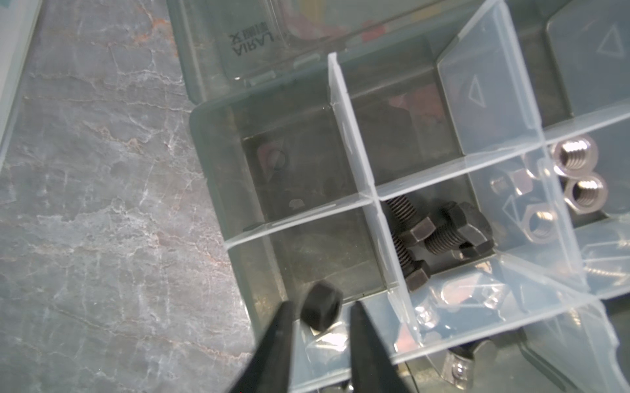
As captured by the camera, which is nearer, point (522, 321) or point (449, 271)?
point (522, 321)

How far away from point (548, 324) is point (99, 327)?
29.7cm

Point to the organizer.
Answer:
[217, 163]

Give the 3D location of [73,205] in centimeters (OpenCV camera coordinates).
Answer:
(-18.5, 1.1, 16.5)

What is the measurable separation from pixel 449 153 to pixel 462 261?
0.223 feet

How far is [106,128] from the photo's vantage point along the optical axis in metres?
0.163

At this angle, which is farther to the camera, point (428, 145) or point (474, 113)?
point (428, 145)

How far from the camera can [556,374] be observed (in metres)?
0.124

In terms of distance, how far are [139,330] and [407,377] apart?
0.193m

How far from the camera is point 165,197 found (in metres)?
0.161

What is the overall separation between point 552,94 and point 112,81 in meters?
0.306

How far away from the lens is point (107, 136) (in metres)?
0.163

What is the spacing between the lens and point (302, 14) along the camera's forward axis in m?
0.150

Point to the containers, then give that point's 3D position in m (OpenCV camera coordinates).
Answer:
(306, 163), at (-0.009, -0.017, 0.153)

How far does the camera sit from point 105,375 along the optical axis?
0.165 meters

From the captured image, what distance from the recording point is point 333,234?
0.498 ft

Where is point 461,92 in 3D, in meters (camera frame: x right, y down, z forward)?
(0.085, -0.054, 0.131)

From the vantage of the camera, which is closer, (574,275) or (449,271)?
(574,275)

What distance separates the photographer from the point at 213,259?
16.0 cm
